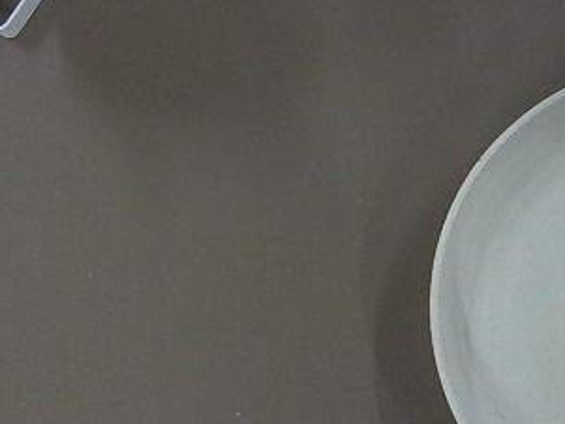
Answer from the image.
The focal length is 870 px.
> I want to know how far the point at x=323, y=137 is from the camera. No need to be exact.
Roughly 38 centimeters
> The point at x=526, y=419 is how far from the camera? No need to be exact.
Roughly 37 centimeters
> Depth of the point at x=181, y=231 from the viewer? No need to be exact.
Roughly 38 centimeters
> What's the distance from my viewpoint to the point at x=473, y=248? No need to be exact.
Roughly 37 centimeters
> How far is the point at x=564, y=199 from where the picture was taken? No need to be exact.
Roughly 37 centimeters
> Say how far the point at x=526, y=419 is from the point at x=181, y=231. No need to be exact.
Roughly 17 centimeters
